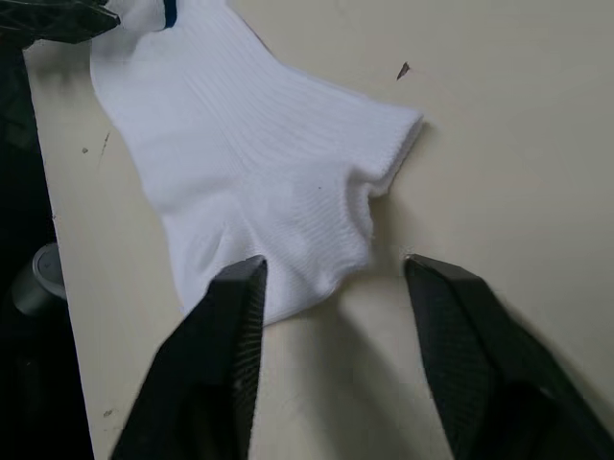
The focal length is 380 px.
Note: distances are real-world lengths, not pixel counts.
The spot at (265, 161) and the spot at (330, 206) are 40 mm apart.
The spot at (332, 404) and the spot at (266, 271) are 43 mm apart.
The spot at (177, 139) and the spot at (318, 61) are 71 mm apart.
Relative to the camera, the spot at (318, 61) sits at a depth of 148 mm.
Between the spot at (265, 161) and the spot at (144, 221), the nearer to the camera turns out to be the spot at (265, 161).
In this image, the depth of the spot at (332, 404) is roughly 102 mm.
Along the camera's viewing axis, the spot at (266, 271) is 89 mm out.
